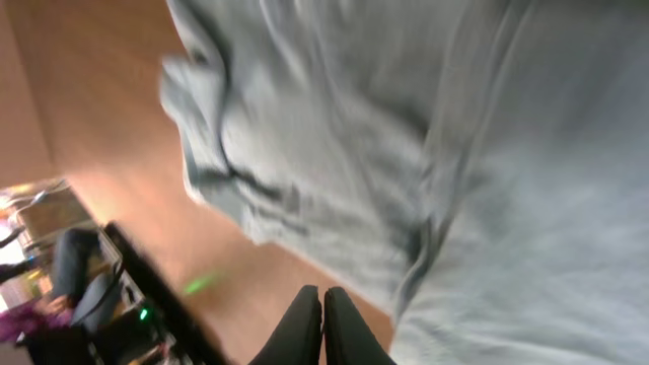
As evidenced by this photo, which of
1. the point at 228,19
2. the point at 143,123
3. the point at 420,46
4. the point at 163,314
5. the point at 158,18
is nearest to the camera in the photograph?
the point at 420,46

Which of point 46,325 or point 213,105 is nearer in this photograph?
point 213,105

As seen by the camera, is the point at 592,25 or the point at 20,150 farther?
the point at 20,150

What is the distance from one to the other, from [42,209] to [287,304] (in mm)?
2196

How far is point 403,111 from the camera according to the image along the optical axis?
0.438ft

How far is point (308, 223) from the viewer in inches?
7.52

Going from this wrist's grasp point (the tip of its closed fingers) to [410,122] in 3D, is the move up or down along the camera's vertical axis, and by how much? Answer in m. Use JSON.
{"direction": "up", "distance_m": 0.059}

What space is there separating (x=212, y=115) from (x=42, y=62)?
22.57 inches

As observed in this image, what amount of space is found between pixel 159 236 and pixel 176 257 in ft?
0.143

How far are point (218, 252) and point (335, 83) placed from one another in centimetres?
22.5

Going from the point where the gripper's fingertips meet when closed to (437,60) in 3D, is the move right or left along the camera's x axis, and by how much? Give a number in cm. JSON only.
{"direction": "right", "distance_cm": 4.3}

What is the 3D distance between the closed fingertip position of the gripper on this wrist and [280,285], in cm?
17.3

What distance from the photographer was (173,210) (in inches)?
14.00

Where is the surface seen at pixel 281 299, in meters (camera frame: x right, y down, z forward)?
(-0.032, 0.095, 0.263)

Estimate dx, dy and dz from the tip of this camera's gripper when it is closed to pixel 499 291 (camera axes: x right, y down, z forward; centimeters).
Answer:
(7.0, 0.8, 3.3)

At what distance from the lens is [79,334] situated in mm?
380

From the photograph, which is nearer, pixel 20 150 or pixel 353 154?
pixel 353 154

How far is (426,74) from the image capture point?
12.5 cm

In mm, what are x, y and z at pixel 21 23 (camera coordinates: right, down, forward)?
(-520, -274, 567)

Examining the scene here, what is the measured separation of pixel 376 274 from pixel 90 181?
1.928 ft

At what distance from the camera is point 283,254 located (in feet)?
0.795

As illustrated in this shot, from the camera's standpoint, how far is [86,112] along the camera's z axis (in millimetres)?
468

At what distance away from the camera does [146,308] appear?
0.436 meters

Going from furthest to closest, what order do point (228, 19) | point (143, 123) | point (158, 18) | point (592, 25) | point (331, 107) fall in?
point (143, 123)
point (158, 18)
point (228, 19)
point (331, 107)
point (592, 25)

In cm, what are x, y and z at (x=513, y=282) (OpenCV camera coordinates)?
(7.3, 3.9, 12.5)

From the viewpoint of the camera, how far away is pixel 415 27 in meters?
0.122

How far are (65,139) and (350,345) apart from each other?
73.7 centimetres
